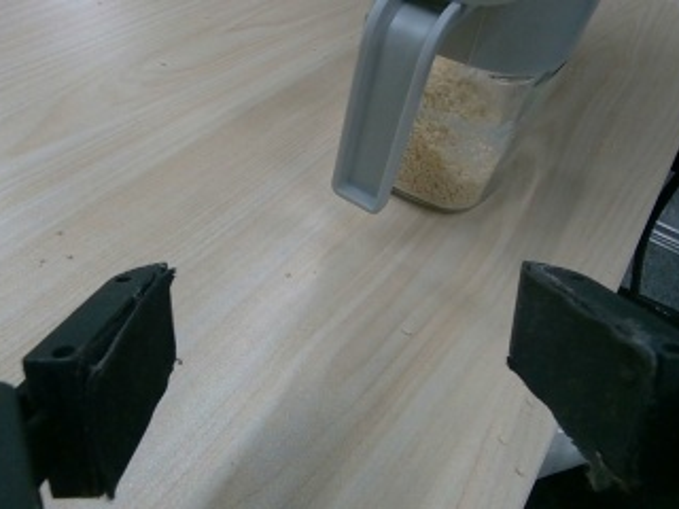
[request] What's the as-the-crow-flies distance from the jar at <463, 149> to the point at <620, 410>?
[reply] 130 millimeters.
[request] Give me the difference in range between the point at <183, 234> and the point at <620, 410>, the first being farther.
[reply] 113 millimeters.
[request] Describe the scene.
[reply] A clear container with a grey top and handle stands on a light wood-grain surface, partly filled with tan, crumbly grains. Two black gripper fingers reach in from the left and right, with open space between them. A few small crumbs are scattered on the surface.
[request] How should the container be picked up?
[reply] Grip it firmly by its handle and keep it upright so the contents don't spill.
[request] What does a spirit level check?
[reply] Whether a surface is level or plumb
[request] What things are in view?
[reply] A clear container with a grey top and handle, a light wood-grain table, two black gripper fingers and a dark cable at the right edge.
[request] Between the point at <79, 276> and the point at <631, 223>, which is at greater depth?
[reply] The point at <631, 223>.
